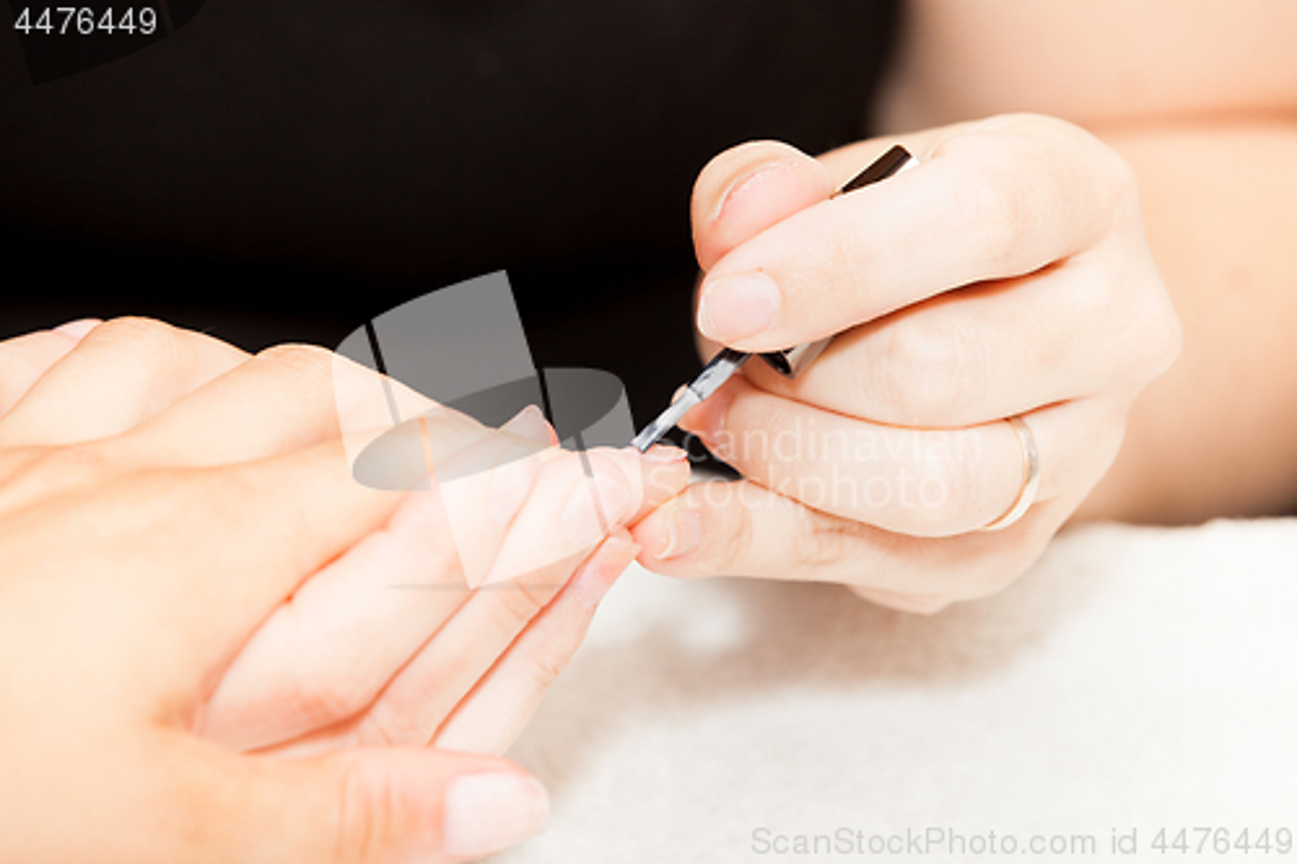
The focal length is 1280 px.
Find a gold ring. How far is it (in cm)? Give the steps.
Position in the image: (1025, 476)
Edge pixels: (1005, 528), (1025, 421)
Apparent size = √((1025 − 1005)² + (528 − 421)²) = 109 px
Real size ≈ 1.8 cm
Distance from the camera = focal length × real size / apparent size = 1280 × 1.8 / 109 = 21.1 cm
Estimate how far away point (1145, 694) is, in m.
0.22
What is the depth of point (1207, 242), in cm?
27.8
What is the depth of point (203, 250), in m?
0.28
